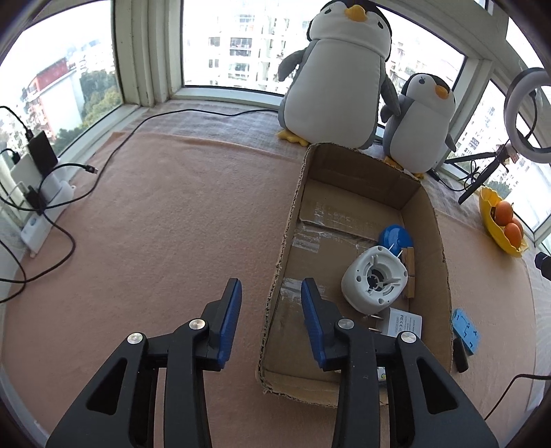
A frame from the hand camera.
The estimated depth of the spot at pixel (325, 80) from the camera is 0.26 meters.
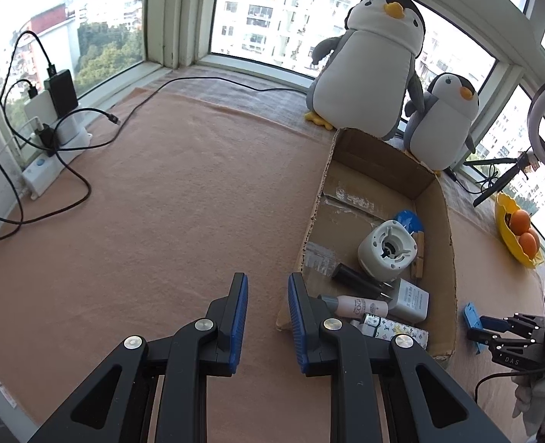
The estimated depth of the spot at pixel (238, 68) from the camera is 0.45 meters.
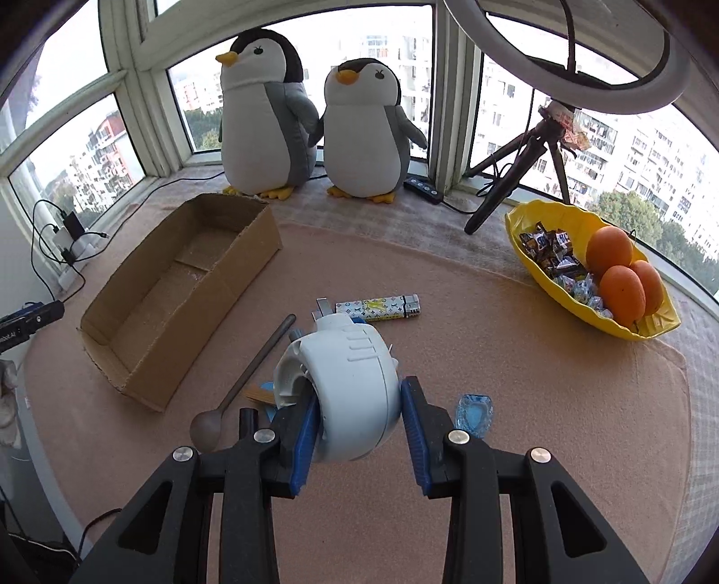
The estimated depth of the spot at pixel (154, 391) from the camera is 0.20 meters.
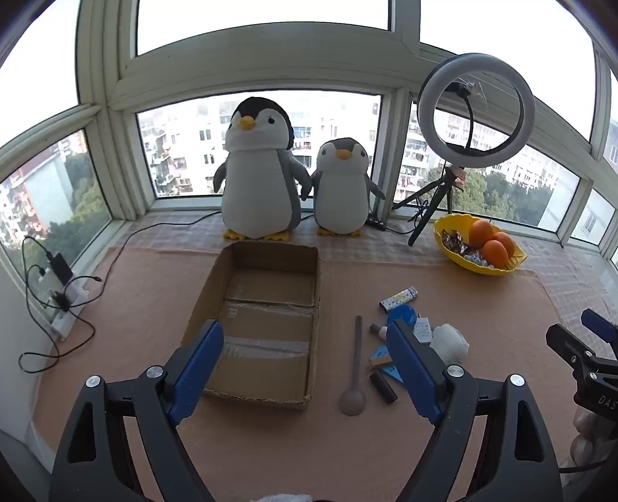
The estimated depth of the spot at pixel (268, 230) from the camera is 0.51 meters.
